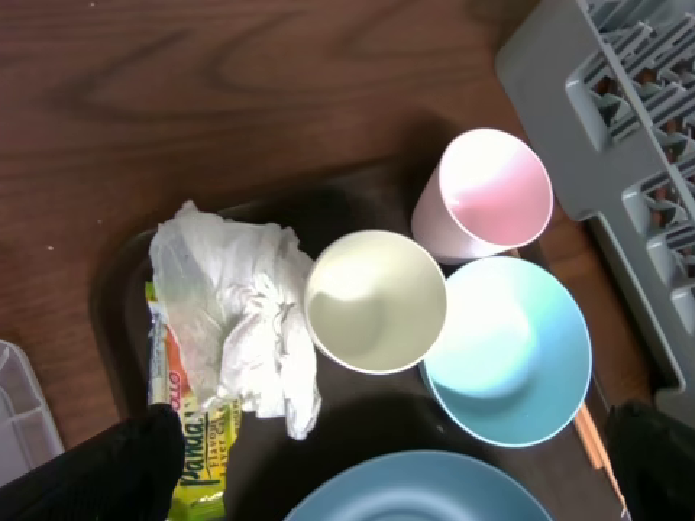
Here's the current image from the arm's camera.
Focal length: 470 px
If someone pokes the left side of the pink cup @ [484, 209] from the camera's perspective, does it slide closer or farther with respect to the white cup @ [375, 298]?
farther
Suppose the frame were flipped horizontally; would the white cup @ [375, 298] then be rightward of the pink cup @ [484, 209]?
yes
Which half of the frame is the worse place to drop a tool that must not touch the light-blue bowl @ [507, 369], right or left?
right
